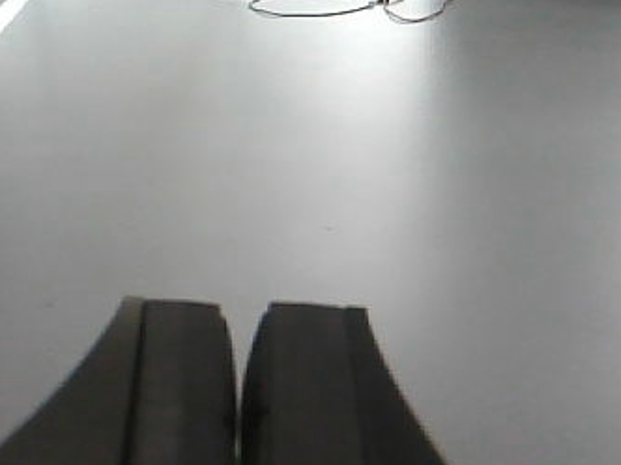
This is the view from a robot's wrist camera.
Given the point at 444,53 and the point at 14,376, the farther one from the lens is the point at 444,53.
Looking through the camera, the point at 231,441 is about 0.10 meters away.
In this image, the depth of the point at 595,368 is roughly 1.51 meters.
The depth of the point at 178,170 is 2.11 meters.
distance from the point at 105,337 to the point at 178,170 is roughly 2.02 meters
